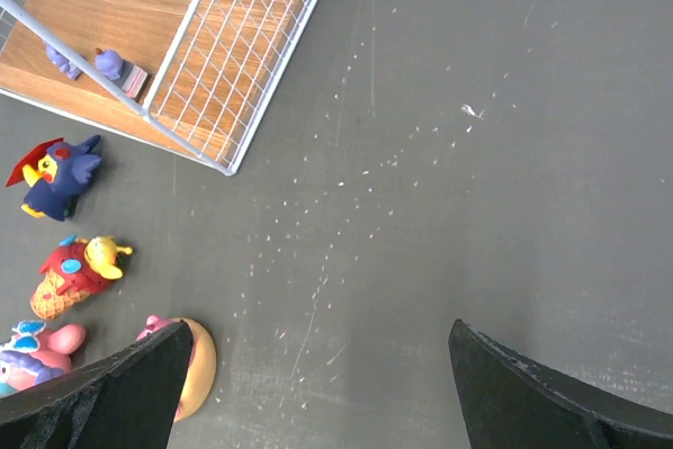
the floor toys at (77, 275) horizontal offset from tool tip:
Left by 6.3 inches.
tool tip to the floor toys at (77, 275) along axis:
4.0 inches.
